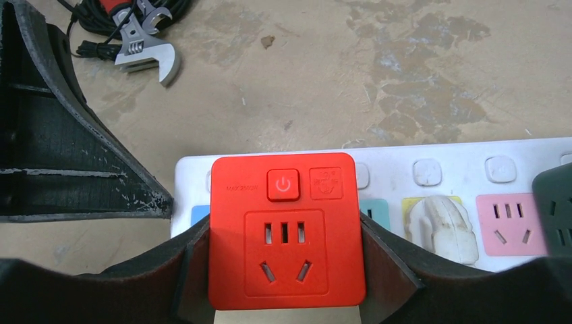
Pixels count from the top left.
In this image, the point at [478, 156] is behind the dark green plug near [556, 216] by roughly 3 cm.
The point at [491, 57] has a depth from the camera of 24 cm.
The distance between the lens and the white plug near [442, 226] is 14 cm.
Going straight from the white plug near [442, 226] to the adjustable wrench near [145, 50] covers 32 cm.
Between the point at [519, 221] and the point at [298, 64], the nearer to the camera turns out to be the point at [519, 221].
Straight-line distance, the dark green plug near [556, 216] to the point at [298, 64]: 22 cm.
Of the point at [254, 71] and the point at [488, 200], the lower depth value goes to the point at [488, 200].
